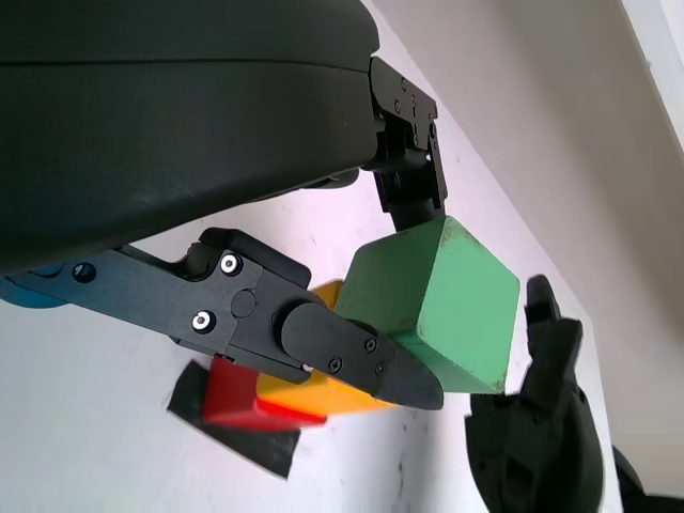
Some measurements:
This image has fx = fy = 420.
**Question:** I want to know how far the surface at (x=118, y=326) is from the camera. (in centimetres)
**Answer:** 20.6

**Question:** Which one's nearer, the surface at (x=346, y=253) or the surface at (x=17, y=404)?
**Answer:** surface at (x=17, y=404)

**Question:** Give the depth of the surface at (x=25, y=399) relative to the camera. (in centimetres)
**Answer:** 17.0

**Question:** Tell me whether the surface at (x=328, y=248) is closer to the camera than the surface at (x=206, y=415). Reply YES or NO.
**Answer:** NO.

